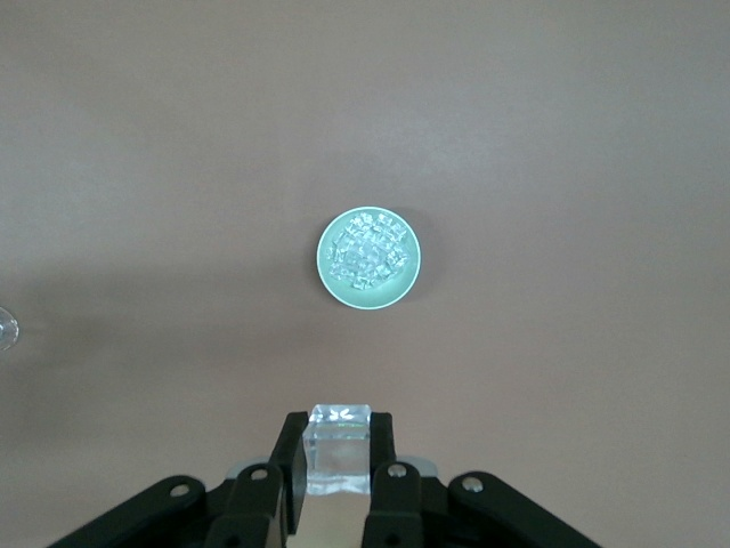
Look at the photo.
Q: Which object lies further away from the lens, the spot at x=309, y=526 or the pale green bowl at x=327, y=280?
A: The spot at x=309, y=526.
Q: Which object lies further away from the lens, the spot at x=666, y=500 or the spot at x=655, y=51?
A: The spot at x=666, y=500.
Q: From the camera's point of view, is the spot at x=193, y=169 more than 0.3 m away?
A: Yep.
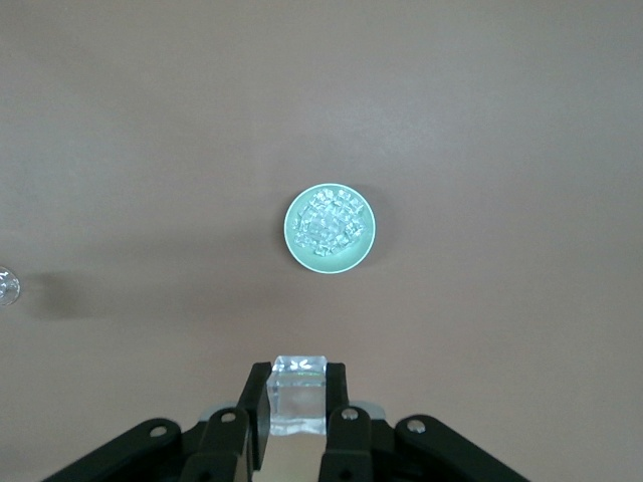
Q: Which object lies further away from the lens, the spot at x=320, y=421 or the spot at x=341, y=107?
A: The spot at x=341, y=107.
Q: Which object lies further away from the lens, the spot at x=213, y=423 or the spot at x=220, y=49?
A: The spot at x=220, y=49.
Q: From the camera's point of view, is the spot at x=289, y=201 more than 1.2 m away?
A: Nope.
